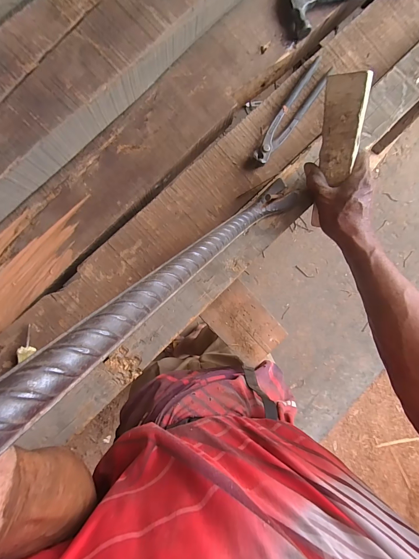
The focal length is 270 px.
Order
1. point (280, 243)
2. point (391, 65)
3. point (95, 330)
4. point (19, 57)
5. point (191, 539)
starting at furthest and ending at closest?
point (280, 243), point (391, 65), point (19, 57), point (191, 539), point (95, 330)

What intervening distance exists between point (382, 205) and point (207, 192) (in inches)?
49.31

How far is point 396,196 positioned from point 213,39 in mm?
1265

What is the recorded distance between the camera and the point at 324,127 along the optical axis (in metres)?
0.365

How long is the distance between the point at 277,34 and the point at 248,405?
24.39 inches

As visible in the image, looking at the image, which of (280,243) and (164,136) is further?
(280,243)

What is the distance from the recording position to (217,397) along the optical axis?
41.7 cm

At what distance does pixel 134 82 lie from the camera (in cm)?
41.0

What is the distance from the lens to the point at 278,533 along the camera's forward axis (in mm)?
185

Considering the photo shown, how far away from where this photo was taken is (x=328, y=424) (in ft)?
4.348

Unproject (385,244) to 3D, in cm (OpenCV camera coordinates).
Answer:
(89.9, -17.9, 138.0)

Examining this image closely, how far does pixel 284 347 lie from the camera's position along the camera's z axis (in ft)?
4.322

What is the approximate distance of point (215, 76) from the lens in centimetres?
46.1

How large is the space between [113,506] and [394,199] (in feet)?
5.227

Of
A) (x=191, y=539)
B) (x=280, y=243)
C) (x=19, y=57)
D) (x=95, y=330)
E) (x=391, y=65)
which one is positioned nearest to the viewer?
(x=95, y=330)

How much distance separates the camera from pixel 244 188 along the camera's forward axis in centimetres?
47.0

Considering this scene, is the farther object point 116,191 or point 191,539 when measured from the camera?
point 116,191

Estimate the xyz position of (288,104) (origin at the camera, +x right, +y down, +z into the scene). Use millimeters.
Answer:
(133, -297, 457)

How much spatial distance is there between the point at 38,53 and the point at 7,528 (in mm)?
501

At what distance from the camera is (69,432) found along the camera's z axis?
39.9cm

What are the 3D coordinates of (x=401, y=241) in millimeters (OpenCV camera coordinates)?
(969, -192, 1364)

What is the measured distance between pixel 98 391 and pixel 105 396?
0.012 meters

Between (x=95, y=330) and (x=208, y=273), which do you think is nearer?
(x=95, y=330)
